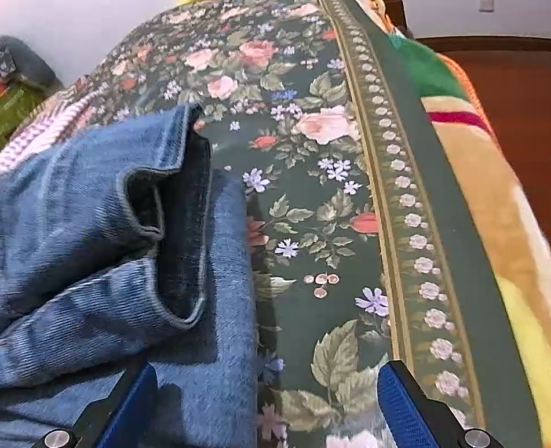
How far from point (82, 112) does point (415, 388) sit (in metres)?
0.58

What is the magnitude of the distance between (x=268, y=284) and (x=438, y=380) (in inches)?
4.08

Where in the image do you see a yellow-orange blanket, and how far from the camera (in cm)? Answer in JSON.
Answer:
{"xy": [543, 300], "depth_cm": 15.2}

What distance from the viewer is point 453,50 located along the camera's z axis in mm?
1420

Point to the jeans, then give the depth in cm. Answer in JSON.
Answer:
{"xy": [57, 288], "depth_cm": 11.9}

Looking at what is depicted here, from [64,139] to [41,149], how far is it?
3.7 centimetres

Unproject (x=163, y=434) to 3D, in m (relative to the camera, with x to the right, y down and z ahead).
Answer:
(-0.038, 0.070, 0.102)

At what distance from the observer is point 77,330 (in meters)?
0.11

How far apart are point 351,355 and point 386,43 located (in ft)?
1.15

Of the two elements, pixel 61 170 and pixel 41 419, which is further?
pixel 61 170

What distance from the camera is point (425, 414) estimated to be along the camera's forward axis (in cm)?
7.6

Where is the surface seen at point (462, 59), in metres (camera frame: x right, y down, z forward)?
(0.834, -0.775, 1.349)

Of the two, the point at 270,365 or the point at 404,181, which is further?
the point at 404,181

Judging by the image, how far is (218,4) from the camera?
2.098ft

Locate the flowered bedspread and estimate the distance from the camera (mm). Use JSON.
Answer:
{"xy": [318, 217], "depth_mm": 231}

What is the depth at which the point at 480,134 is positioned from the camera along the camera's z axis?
276mm

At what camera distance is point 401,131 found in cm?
27.6

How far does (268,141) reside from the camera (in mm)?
300

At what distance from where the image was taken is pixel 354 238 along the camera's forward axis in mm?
214

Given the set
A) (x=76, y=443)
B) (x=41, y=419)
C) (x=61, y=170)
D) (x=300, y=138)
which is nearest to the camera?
(x=76, y=443)
